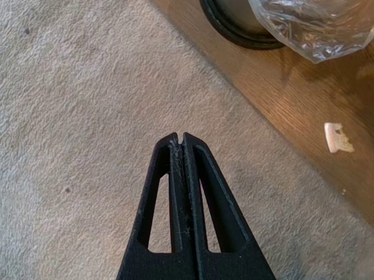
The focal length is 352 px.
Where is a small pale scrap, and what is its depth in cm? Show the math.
Position in the image: (338, 137)
Edges: (334, 122), (341, 150)
Apparent span = √((341 − 334)² + (150 − 122)²) = 29 px
Actual span ≈ 5.2 cm
Depth = focal length × actual span ÷ apparent span = 352 × 5.2 ÷ 29 = 63.1 cm
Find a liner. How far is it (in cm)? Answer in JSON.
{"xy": [322, 3], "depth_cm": 36.2}
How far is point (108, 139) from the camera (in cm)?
61.0
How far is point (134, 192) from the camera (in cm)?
61.9
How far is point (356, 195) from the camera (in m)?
0.626
